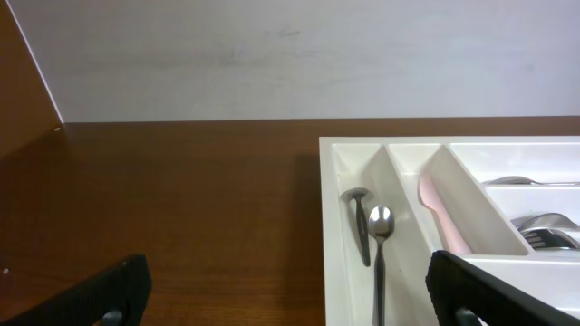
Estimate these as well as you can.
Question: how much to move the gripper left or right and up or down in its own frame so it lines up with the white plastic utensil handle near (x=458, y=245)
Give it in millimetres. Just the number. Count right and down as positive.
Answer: +178, +143

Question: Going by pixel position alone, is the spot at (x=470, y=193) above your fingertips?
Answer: Yep

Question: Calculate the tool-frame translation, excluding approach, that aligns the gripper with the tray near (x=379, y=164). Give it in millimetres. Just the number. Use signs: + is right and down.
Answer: +122, +109

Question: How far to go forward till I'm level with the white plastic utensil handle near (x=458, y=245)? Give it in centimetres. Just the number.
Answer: 17.0

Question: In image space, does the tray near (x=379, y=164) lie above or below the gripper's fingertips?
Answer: Above

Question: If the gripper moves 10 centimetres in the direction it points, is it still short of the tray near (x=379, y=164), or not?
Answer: Yep

